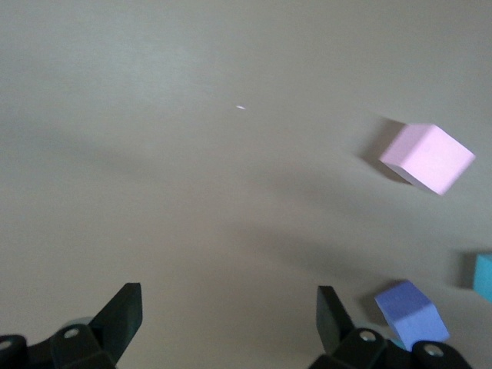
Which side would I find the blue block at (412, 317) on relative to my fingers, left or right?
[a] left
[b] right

b

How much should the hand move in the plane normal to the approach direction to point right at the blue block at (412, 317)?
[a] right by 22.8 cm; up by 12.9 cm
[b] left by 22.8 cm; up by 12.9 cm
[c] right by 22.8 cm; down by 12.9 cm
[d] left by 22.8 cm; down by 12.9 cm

c

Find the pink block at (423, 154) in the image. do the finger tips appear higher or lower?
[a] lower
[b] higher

a

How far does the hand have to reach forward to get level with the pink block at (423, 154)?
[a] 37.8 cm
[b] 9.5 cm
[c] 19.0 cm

c

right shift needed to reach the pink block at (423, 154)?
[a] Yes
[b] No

a

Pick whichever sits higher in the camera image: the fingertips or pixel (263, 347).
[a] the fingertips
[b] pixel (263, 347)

a

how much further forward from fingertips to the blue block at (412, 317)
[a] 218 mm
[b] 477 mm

a

